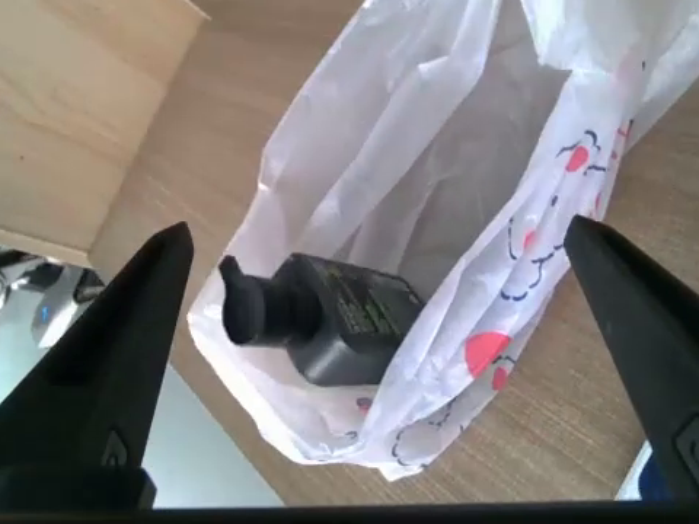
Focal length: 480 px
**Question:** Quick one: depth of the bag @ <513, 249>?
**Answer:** 210 mm.

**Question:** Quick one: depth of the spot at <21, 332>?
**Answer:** 2235 mm.

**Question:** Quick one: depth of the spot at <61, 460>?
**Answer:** 64 mm.

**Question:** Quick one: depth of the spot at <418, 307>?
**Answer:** 282 mm.

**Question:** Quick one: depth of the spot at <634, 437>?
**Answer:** 230 mm.

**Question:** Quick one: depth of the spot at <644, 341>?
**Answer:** 91 mm.

